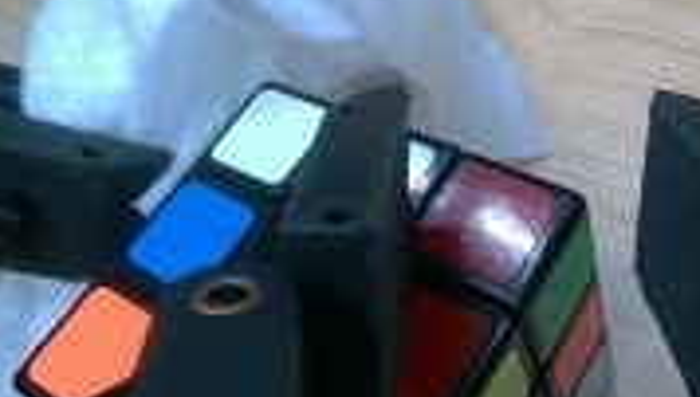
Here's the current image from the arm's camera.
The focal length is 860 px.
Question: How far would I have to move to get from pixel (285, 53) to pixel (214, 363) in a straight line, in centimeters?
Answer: Approx. 7.9 cm.

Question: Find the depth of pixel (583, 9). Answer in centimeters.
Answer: Approx. 19.9 cm.

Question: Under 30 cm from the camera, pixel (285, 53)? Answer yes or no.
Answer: Yes.

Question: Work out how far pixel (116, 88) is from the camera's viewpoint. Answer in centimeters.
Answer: Approx. 13.0 cm.

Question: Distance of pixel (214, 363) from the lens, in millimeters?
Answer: Approx. 64 mm.

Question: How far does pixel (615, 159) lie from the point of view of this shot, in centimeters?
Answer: Approx. 17.3 cm.

